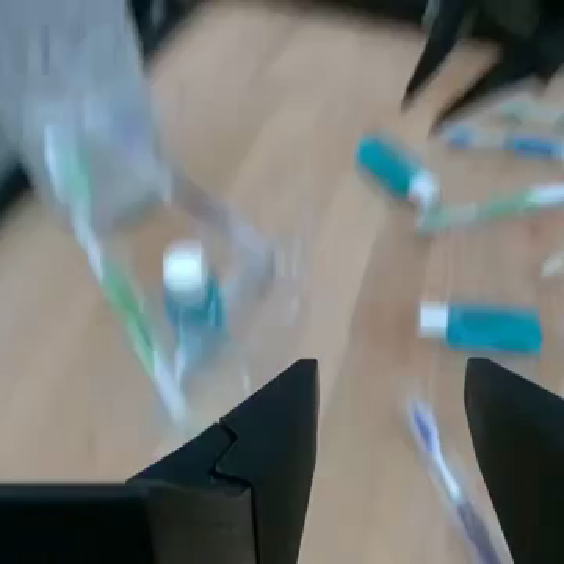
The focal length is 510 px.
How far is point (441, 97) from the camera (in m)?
0.558
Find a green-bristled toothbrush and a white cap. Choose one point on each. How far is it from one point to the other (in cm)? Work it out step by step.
Green-bristled toothbrush: at (545, 196), depth ≈ 47.0 cm
White cap: at (187, 268), depth ≈ 28.3 cm
Difference in the image plane ≈ 28.6 cm
Depth difference = 47.0 − 28.3 = 18.7 cm
Straight-line distance = √(difference in the image plane² + depth difference²) = √(28.6² + 18.7²) = 34.2 cm
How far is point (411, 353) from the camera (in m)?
0.370
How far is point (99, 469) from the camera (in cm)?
30.9
